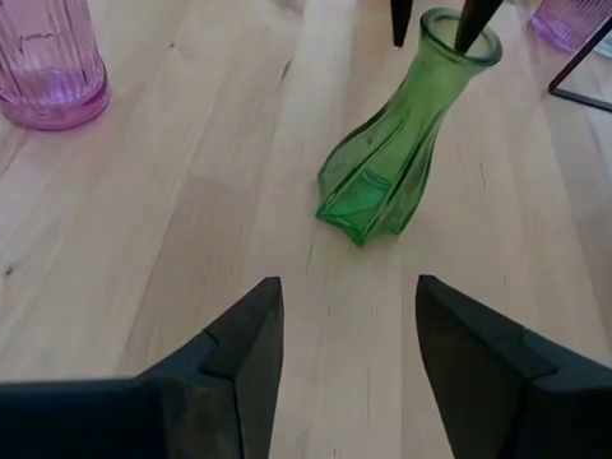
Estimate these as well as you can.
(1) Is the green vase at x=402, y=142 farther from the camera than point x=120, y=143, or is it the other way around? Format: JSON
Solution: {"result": "point x=120, y=143"}
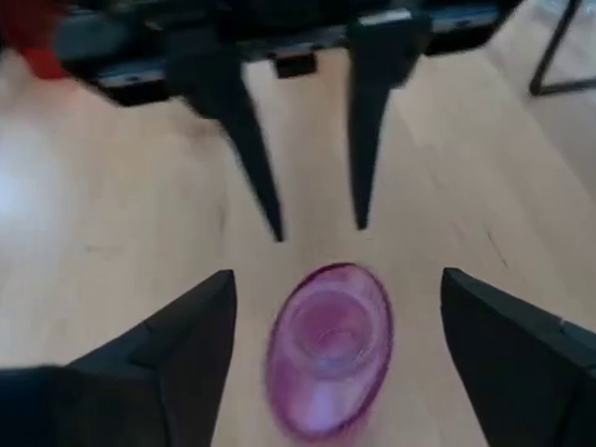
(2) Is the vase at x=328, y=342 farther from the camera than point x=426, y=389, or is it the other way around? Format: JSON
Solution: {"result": "point x=426, y=389"}
